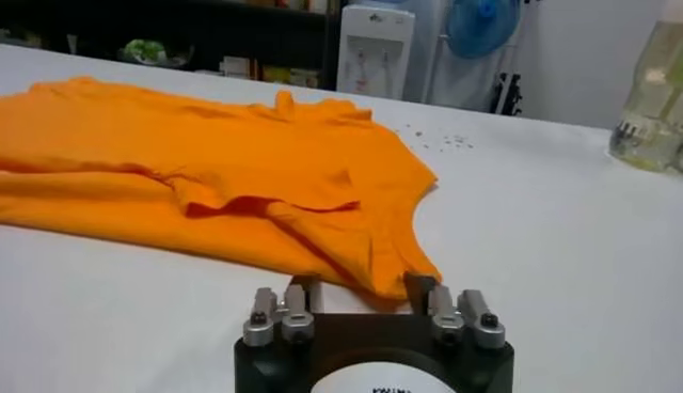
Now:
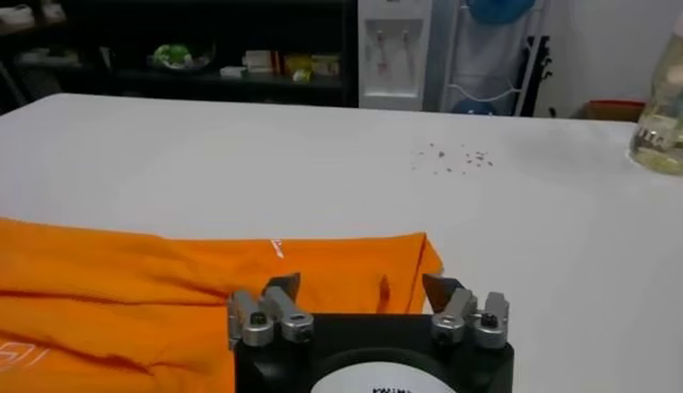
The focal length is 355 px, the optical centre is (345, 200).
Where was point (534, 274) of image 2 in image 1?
[521, 243]
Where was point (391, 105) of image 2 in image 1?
hidden
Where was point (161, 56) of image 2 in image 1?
[133, 49]
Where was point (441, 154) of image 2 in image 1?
[418, 133]
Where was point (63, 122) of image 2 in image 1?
out of view
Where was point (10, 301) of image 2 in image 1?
out of view
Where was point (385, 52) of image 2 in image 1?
[365, 70]
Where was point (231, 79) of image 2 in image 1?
hidden
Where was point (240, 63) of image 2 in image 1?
[217, 68]
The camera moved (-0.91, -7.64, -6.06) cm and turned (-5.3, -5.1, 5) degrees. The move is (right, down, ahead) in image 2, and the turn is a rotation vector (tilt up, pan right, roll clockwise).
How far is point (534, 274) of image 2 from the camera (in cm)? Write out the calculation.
Match in image 1: (521, 243)
Lens distortion: small
With the camera's turn undone = (521, 243) rotated by (5.3, 5.1, -5) degrees = (563, 194)
Parallax in y = 194 - 274 = -80 px
Pixels from centre = 194 - 200 = -6 px
Depth = (focal length * move down - pixels from centre * move ahead) / parallax = (355 * (-7.64) - (-6) * (-6.06)) / (-80) = (-2712.2 - 36.36) / (-80) = -2748.56 / (-80) = 34.4 cm
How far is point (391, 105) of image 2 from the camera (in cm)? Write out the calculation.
Match in image 1: hidden, so can't triangulate
Estimated depth ~ 162.1 cm
